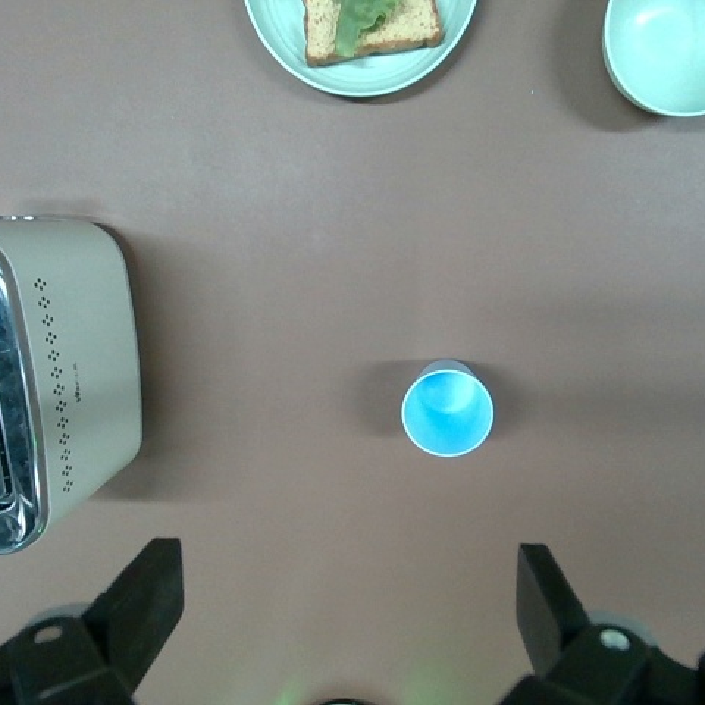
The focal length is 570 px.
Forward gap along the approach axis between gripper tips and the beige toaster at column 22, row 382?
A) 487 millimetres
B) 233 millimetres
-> B) 233 millimetres
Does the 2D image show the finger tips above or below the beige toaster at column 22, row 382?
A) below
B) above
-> A) below
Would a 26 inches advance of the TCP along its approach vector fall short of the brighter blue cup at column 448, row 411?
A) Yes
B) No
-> B) No
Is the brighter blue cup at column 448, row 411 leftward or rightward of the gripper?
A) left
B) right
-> B) right
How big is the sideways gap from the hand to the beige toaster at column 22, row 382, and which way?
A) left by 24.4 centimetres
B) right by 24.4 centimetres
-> A) left by 24.4 centimetres
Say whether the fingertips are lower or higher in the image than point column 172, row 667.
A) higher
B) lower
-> A) higher
